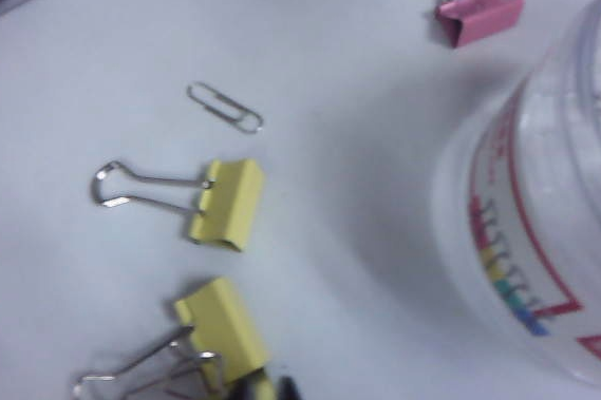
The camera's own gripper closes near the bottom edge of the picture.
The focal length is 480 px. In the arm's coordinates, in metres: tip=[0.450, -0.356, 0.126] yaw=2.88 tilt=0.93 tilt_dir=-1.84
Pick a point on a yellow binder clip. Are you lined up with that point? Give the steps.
Yellow binder clip: pixel (232, 185)
Spot straight below the gripper: (276, 398)
Offset right in the picture: about -0.015 m
Offset up in the picture: about 0.057 m
Picture right, in the arm's axes = (cos(yaw), sin(yaw)) = (cos(2.88), sin(2.88)) = (-0.966, 0.259)
Picture up, in the arm's axes = (-sin(yaw), cos(yaw)) = (-0.259, -0.966)
Move = offset right * picture right + offset up * picture up = -0.015 * (-0.966, 0.259) + 0.057 * (-0.259, -0.966) = (0.000, -0.059) m
New position = tip + move = (0.450, -0.356) + (0.000, -0.059) = (0.450, -0.415) m
Distance to move = sqrt(0.000^2 + (-0.059)^2) = 0.059 m
Lined up (within 0.02 m)? 0.059 >= 0.02, so no
